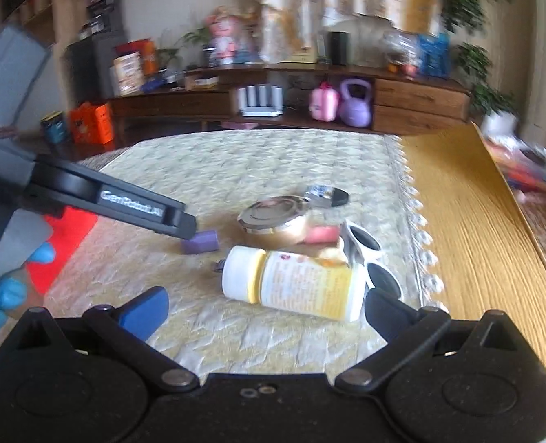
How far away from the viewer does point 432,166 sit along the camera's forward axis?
1.492 ft

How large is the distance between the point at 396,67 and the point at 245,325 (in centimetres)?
165.3

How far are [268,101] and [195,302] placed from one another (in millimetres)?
1797

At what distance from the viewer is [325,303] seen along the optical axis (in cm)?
20.9

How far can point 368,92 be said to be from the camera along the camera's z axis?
146.2 centimetres

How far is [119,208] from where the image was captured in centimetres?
13.7

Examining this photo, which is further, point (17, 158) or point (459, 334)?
point (17, 158)

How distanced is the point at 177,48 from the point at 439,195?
7.445 feet

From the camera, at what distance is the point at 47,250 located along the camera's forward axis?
6.18 inches

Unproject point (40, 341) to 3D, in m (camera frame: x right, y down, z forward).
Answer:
(-0.069, 0.036, 0.066)

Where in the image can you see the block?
(201, 244)

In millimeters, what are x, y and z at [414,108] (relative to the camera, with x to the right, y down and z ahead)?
(729, -579, 1373)

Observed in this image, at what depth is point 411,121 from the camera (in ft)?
4.643

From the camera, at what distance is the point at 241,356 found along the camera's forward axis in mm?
208

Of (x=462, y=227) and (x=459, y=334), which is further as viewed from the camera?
(x=462, y=227)

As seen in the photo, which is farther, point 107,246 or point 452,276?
point 107,246

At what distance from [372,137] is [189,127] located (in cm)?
183.2

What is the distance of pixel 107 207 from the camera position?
0.132 meters

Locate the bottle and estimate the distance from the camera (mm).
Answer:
(295, 281), 215 mm
